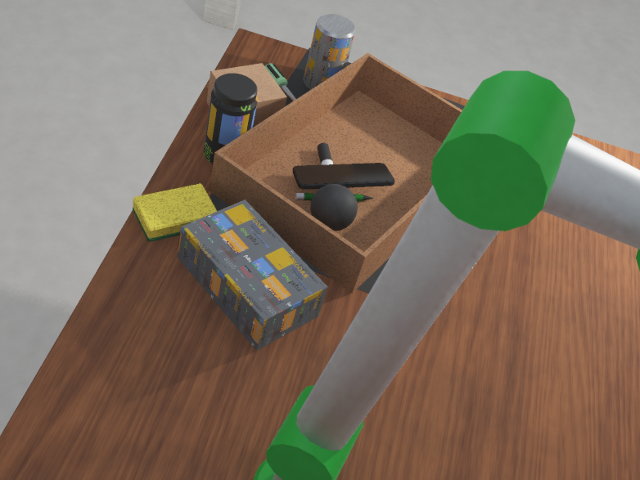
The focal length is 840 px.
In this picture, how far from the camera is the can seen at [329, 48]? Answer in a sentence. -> The camera sees the can seen at [329, 48] at a depth of 1350 mm.
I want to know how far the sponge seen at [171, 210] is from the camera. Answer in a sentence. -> The distance from the camera to the sponge seen at [171, 210] is 1140 mm.
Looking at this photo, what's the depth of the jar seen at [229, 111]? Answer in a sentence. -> Seen from the camera, the jar seen at [229, 111] lies at a depth of 1168 mm.
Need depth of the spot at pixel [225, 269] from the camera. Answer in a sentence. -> Measured from the camera, the spot at pixel [225, 269] is 1040 mm away.
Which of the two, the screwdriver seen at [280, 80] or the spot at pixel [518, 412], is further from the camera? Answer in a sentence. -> Out of the screwdriver seen at [280, 80] and the spot at pixel [518, 412], the one further from the camera is the screwdriver seen at [280, 80].
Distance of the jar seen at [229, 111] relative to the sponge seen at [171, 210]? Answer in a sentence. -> The distance separating the sponge seen at [171, 210] and the jar seen at [229, 111] is roughly 160 mm.
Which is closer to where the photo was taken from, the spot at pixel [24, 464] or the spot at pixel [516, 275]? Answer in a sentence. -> The spot at pixel [24, 464] and the spot at pixel [516, 275] differ in depth, and the closer of them is the spot at pixel [24, 464].
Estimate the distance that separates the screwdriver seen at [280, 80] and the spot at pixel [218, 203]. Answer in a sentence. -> The distance of the screwdriver seen at [280, 80] from the spot at pixel [218, 203] is about 292 mm.
